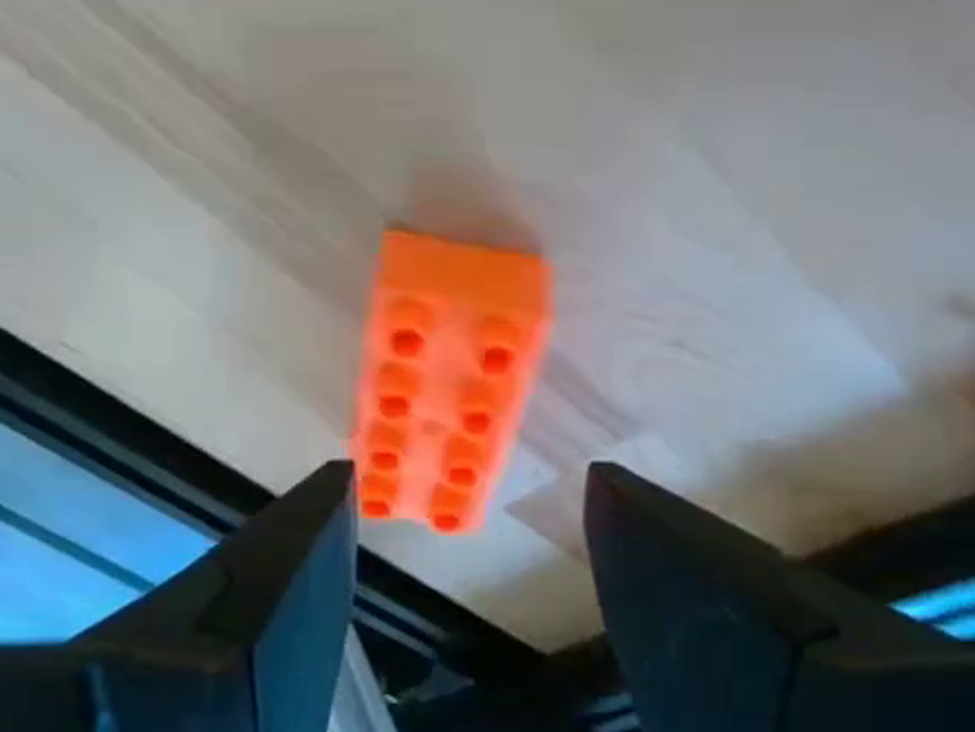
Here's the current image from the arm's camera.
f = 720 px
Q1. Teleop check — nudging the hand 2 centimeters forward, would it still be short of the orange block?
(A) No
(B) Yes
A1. (B) Yes

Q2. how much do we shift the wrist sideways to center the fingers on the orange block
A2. 0.4 centimeters left

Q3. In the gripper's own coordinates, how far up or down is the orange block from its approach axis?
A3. 0.2 centimeters up

